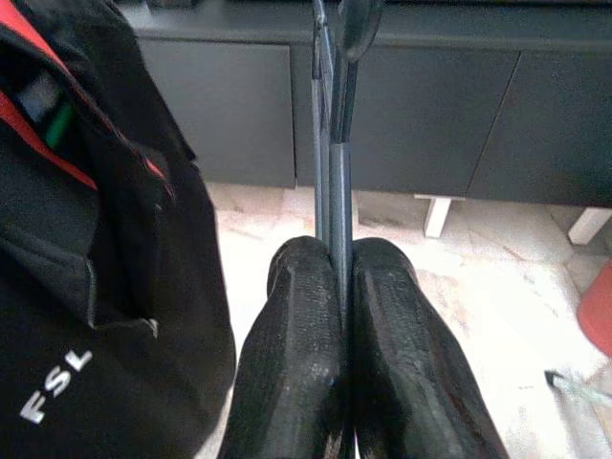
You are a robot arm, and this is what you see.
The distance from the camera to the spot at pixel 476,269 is 95.9 centimetres.
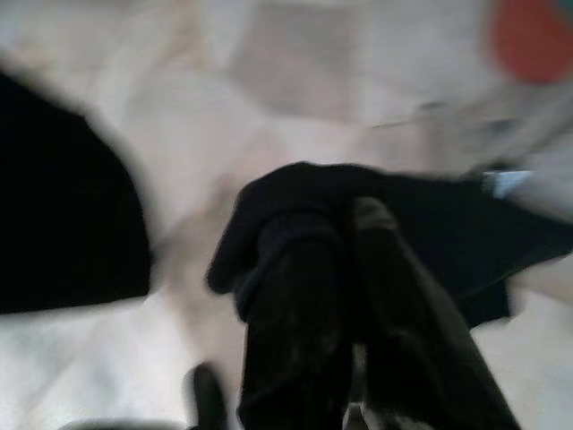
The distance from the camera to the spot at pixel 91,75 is 84.7 centimetres.
